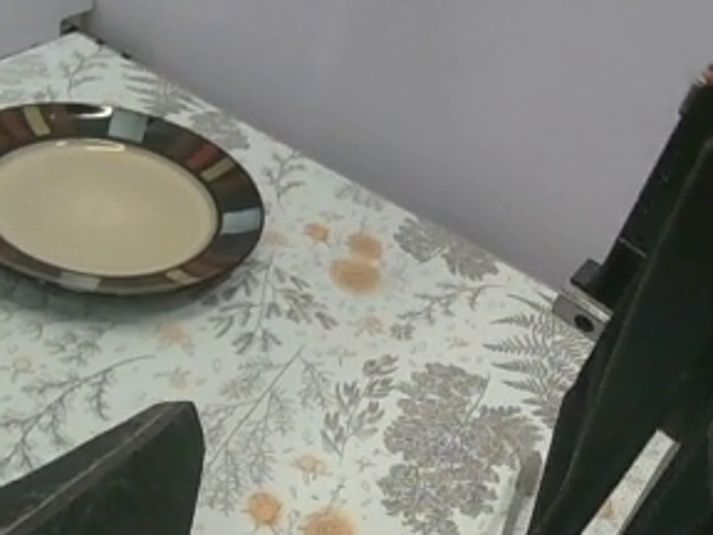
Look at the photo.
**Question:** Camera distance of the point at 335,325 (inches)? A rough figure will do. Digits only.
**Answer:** 27

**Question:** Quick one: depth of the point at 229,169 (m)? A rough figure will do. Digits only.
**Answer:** 0.76

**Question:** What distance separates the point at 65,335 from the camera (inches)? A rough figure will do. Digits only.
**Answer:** 24

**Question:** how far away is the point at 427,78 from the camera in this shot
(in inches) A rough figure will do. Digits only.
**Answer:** 32

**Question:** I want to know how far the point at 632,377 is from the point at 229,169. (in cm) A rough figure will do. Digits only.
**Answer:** 60

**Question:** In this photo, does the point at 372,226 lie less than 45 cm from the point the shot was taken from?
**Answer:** Nope

